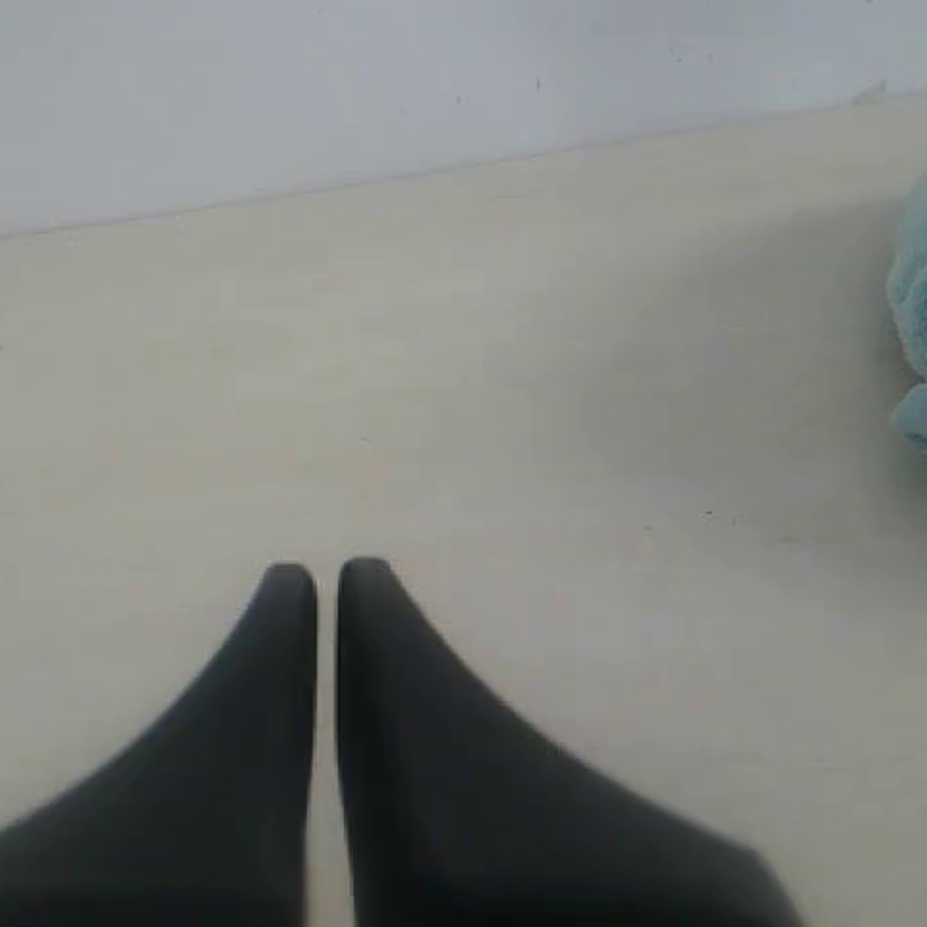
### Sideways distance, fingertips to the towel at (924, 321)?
Right by 23 centimeters.

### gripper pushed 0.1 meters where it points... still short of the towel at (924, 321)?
Yes.

